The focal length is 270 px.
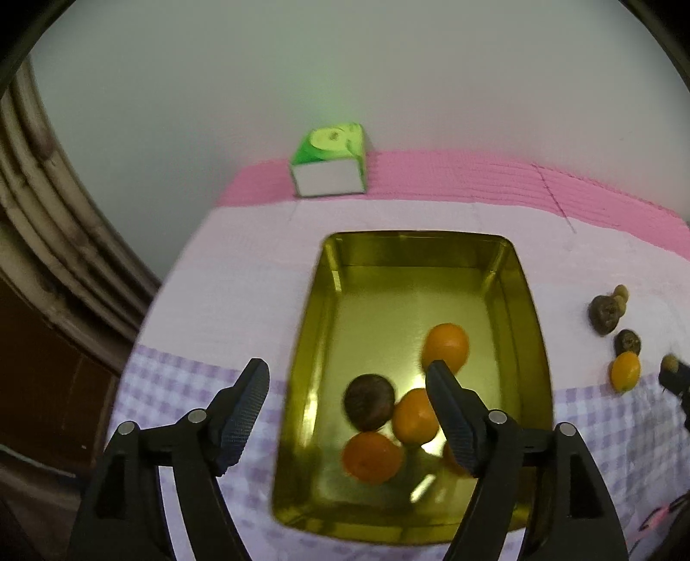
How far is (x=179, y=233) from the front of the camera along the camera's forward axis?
0.659 m

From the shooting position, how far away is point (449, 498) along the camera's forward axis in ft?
0.450

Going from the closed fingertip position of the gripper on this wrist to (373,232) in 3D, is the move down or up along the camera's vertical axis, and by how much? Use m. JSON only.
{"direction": "up", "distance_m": 0.087}

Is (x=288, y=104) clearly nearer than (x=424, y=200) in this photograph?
No

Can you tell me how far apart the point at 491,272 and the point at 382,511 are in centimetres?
23.6

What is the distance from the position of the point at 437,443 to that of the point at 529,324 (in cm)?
11.4

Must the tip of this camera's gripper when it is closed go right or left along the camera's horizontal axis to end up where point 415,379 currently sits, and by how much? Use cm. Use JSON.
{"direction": "right", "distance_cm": 5.5}

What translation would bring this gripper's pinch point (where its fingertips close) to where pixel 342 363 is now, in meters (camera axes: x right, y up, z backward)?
(-0.003, -0.023, -0.082)

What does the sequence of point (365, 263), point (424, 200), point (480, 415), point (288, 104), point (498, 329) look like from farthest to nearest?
point (288, 104) → point (424, 200) → point (365, 263) → point (498, 329) → point (480, 415)

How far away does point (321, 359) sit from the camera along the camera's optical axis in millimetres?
215

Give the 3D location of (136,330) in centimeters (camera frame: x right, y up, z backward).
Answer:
(-83.0, -15.2, -80.2)

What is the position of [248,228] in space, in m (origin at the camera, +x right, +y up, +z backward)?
(-0.134, 0.088, -0.340)

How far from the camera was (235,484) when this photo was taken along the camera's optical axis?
0.160 meters

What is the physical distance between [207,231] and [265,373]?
33.2 centimetres

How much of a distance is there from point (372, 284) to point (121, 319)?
1.011 m

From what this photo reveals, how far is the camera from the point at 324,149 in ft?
1.045

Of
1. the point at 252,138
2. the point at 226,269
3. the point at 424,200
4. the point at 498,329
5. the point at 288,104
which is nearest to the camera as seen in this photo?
the point at 498,329

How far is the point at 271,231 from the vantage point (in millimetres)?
328

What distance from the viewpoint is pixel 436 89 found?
30.2cm

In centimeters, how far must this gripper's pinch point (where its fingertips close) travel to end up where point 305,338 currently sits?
6.6

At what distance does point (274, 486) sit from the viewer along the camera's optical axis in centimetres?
12.2

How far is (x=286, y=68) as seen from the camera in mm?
301

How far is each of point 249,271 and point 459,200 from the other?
281 mm

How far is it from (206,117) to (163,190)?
0.265 m

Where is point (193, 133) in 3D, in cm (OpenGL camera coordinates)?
(-30.8, 32.0, -40.1)

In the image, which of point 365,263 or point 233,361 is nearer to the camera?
point 233,361
